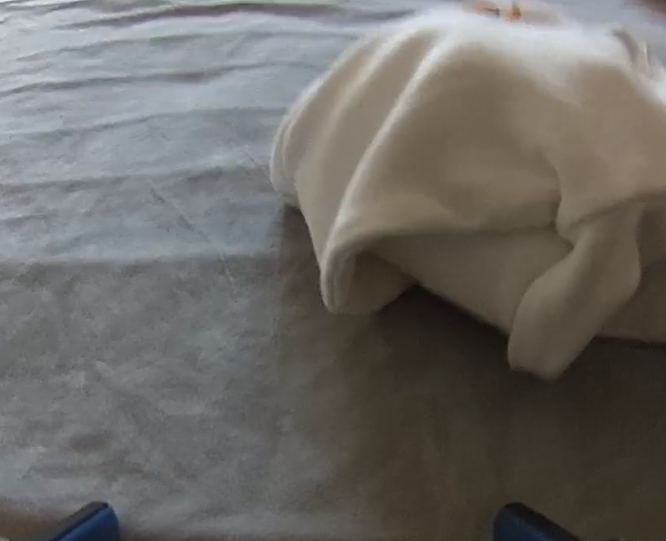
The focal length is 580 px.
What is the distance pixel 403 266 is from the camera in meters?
0.187

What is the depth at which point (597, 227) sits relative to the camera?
0.140 meters

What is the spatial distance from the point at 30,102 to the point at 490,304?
0.967 ft

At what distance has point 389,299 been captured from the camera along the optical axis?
200mm

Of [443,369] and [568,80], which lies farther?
[443,369]

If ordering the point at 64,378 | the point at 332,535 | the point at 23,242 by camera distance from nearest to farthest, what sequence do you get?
the point at 332,535, the point at 64,378, the point at 23,242

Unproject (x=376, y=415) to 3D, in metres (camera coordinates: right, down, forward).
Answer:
(0.013, 0.044, 0.173)

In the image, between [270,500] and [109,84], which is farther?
[109,84]

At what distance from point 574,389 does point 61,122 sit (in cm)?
28.4

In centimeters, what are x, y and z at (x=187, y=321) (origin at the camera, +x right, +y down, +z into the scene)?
(-5.0, 1.7, 19.5)

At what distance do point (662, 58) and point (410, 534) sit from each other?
1.614ft

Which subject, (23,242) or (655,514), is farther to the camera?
(23,242)

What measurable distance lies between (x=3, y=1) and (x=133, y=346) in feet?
1.660

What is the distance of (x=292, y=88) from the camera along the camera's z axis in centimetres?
32.2

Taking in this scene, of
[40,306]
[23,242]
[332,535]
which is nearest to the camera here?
[332,535]

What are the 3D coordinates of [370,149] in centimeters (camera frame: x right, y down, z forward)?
(1.1, -3.4, 16.2)

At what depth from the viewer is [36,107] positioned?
309 mm

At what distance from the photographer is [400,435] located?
0.552ft

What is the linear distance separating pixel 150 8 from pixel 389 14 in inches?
7.36

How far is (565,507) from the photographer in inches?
6.01

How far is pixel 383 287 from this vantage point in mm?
195

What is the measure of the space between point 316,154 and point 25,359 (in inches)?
4.73

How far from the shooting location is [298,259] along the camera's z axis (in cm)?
21.9
